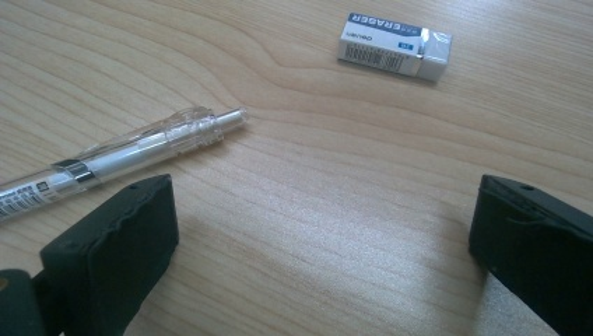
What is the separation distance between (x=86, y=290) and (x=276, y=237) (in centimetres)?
5.6

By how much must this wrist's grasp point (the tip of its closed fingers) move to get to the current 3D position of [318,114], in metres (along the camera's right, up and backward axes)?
(0.000, 0.027, -0.007)

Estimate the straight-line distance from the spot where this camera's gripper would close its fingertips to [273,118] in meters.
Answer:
0.03

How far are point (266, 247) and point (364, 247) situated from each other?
0.03 metres

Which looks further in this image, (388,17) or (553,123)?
(388,17)

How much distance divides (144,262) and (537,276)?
0.09 meters

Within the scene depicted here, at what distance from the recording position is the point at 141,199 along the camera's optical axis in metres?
0.07

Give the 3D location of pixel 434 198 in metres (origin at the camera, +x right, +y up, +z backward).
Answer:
(0.048, -0.011, -0.104)

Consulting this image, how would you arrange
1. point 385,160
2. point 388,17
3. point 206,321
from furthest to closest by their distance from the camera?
point 388,17, point 385,160, point 206,321

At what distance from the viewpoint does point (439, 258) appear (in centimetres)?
9.6

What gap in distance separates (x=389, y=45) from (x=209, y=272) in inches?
4.19

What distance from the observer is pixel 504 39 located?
0.14 meters

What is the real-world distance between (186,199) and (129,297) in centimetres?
4.5

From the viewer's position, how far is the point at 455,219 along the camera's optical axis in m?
0.10

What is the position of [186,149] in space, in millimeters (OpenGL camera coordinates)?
(-38, 6, -106)

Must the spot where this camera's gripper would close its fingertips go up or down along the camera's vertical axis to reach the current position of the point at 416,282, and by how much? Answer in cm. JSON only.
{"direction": "down", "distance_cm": 2.8}

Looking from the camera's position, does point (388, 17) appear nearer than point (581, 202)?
No

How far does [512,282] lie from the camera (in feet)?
0.24

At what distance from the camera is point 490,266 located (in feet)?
0.27

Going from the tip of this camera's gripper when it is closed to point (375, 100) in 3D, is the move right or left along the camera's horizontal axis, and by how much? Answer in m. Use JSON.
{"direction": "right", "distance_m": 0.023}

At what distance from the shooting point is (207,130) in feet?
0.35

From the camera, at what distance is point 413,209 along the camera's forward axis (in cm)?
10.3

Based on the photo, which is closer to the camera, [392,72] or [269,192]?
[269,192]

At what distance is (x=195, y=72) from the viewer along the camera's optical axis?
129 mm

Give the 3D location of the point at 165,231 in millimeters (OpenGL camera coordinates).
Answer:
(-33, -16, -76)

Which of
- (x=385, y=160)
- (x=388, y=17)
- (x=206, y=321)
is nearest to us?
(x=206, y=321)

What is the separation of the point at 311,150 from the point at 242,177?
27 mm
